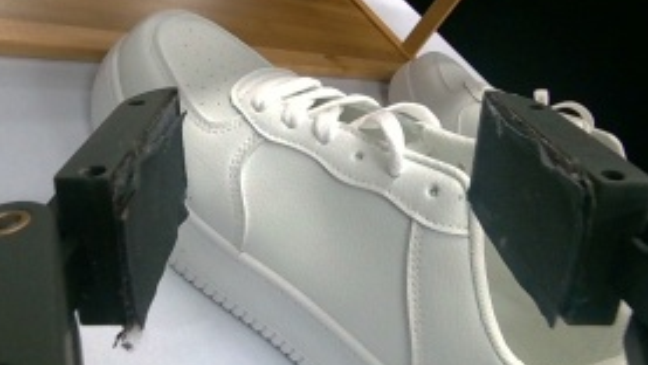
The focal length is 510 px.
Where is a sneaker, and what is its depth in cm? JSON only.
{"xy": [335, 246], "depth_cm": 19.5}
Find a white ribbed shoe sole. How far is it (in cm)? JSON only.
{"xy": [221, 270], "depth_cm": 21.1}
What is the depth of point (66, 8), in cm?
30.5
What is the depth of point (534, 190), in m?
0.088
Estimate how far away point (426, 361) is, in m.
0.183
